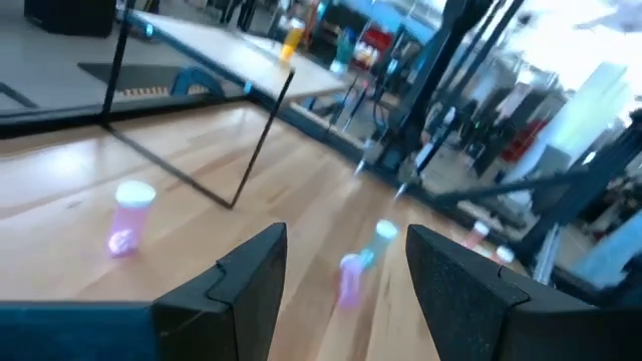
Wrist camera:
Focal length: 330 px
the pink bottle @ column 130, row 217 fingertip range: 8.4 inches
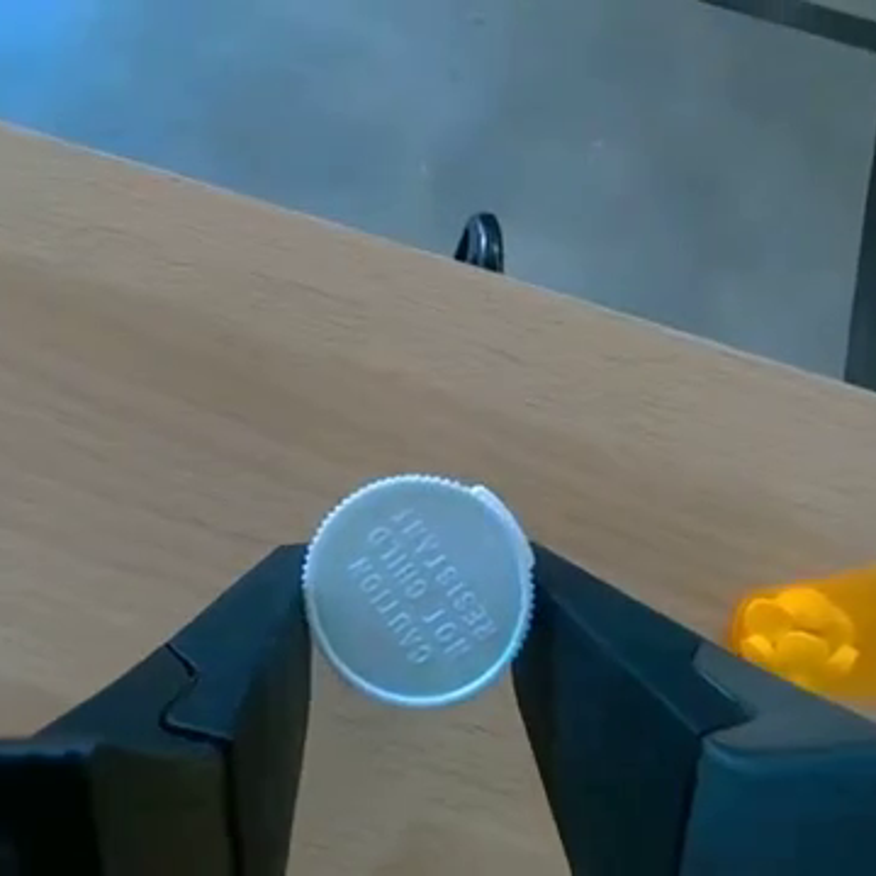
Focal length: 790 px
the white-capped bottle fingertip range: 0.7 inches
